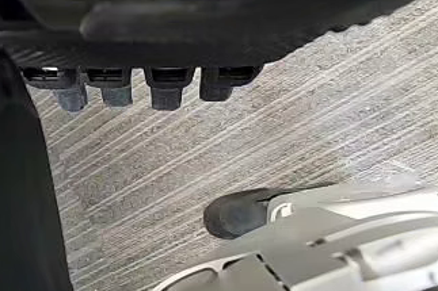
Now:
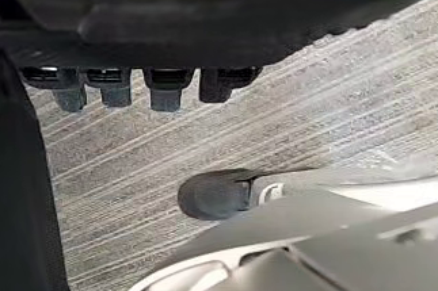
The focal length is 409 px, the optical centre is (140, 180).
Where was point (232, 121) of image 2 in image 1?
[249, 144]
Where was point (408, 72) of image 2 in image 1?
[415, 84]
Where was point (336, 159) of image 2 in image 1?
[354, 172]
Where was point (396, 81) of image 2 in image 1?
[404, 94]
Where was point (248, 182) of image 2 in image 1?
[268, 200]
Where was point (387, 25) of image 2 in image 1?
[389, 39]
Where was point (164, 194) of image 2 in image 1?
[192, 217]
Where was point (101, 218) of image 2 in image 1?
[134, 244]
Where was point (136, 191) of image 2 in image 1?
[165, 216]
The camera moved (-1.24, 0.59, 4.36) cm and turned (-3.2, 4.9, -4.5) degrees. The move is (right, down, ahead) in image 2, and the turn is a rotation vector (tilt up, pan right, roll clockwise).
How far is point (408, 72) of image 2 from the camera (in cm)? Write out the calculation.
In image 1: (415, 84)
Lens distortion: small
With the camera's turn undone = (415, 84) rotated by (3.2, -4.9, 4.5) degrees = (377, 85)
Shift in x = 377 − 408 = -31 px
Pixels from centre = 377 − 140 = 237 px
Depth = (focal length × move right − pixels from centre × move ahead) ÷ shift = (409 × (-1.24) − 237 × 4.36) ÷ (-31) = (-507.16 − 1033.32) ÷ (-31) = -1540.48 ÷ (-31) = 49.7 cm
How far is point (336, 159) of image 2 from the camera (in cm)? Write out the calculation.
In image 1: (354, 172)
Lens distortion: small
With the camera's turn undone = (354, 172) rotated by (3.2, -4.9, 4.5) degrees = (312, 165)
Shift in x = 312 − 336 = -24 px
Pixels from centre = 312 − 140 = 172 px
Depth = (focal length × move right − pixels from centre × move ahead) ÷ shift = (409 × (-1.24) − 172 × 4.36) ÷ (-24) = (-507.16 − 749.92) ÷ (-24) = -1257.08 ÷ (-24) = 52.4 cm
